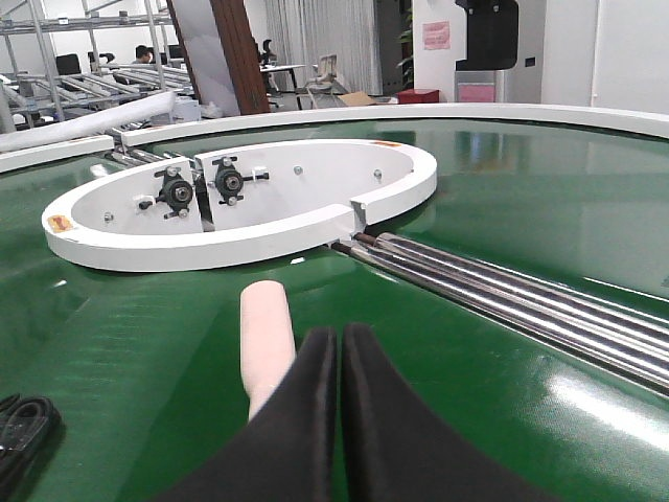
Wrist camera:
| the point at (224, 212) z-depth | 113.8 cm |
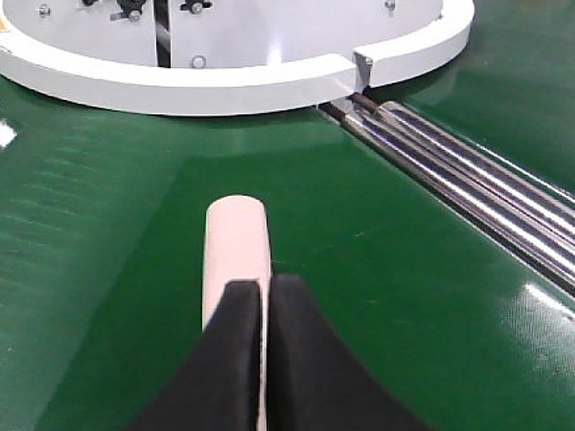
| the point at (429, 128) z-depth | 63.5 cm |
